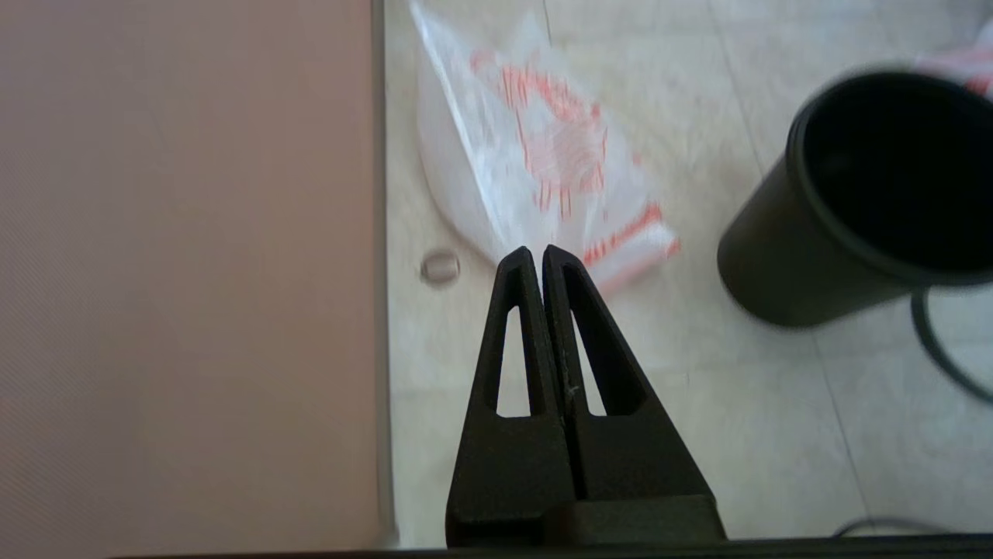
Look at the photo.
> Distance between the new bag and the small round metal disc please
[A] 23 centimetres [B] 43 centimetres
[A]
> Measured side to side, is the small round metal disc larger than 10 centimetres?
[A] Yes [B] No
[B]
